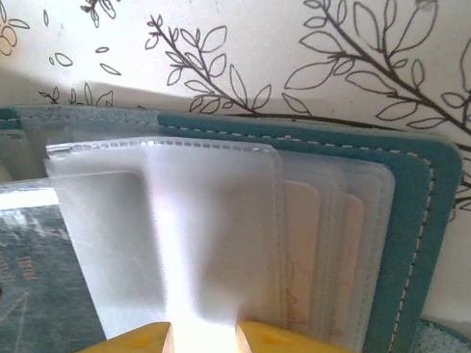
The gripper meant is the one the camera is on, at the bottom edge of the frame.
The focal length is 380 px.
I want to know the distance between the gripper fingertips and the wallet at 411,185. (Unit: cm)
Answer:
The gap is 5.8 cm.
